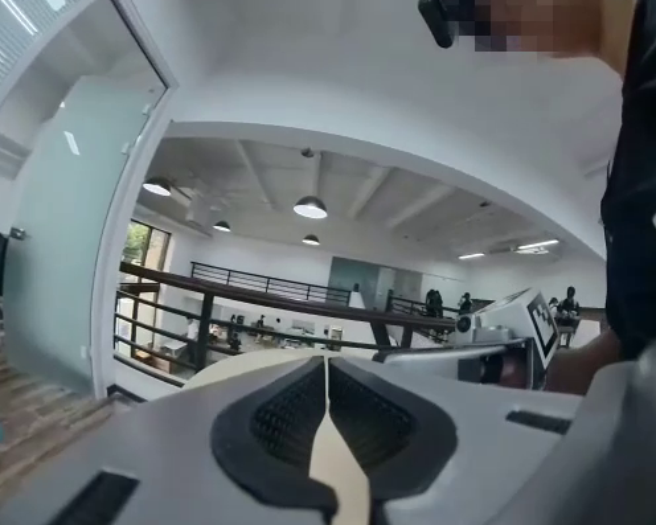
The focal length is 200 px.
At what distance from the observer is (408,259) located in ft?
24.461

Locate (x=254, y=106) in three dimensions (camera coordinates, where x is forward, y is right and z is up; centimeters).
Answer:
(122.9, -55.4, 118.1)

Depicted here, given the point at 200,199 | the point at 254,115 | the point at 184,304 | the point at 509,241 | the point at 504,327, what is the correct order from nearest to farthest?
1. the point at 504,327
2. the point at 254,115
3. the point at 200,199
4. the point at 509,241
5. the point at 184,304

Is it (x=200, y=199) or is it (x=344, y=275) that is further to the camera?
(x=344, y=275)

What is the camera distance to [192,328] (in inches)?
245.08

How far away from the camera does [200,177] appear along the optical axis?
4750 mm

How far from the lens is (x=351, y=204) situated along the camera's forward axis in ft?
20.596

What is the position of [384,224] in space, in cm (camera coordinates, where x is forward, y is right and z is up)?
(717.0, 208.6, 143.0)

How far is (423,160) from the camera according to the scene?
1317 millimetres

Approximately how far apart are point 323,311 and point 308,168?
160.75 inches

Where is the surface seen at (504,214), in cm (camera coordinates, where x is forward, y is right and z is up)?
(424.0, 473.6, 128.5)

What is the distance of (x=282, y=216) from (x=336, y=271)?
286.8 centimetres

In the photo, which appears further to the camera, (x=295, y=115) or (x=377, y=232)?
(x=377, y=232)

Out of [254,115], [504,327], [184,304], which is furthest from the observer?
[184,304]

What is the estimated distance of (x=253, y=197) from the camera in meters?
5.967

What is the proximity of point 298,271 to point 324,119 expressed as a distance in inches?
246.11

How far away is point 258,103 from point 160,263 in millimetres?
6823

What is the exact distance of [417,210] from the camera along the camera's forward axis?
5336 mm

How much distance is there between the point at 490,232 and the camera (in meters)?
5.378

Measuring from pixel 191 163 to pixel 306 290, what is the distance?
17.756 feet

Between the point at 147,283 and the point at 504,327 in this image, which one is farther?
the point at 147,283

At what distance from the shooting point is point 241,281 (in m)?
7.007

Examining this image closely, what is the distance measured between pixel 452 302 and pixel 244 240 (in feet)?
28.597
